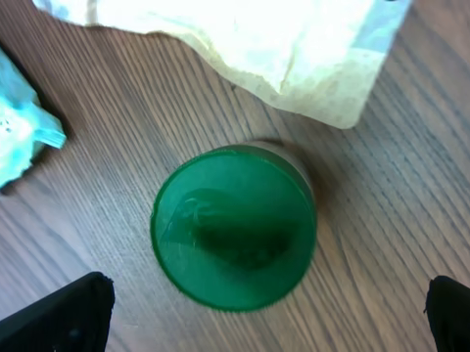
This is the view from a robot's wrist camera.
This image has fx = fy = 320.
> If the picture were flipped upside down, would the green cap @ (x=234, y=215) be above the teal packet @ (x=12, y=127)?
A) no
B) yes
B)
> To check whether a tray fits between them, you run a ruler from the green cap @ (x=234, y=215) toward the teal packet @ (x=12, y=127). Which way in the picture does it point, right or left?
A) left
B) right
A)
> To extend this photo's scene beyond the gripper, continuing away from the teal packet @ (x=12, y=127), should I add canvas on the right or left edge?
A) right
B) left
A)
